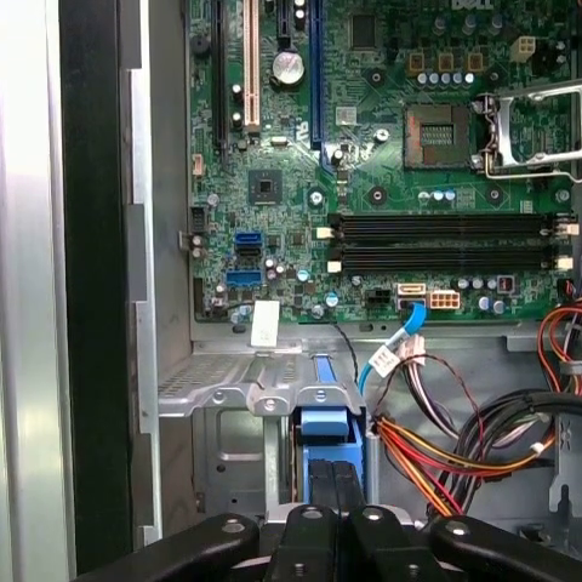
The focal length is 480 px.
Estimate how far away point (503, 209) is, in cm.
31.0
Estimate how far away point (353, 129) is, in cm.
30.9
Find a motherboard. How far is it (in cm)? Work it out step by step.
Location: (351, 200)
Opposite edges: (189, 161), (564, 161)
Size in the image = 564 − 189 = 375 px
True size ≈ 23.2 cm
Distance = focal length × true size / size in the image = 480 × 23.2 / 375 = 29.7 cm
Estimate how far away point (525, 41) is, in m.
0.296
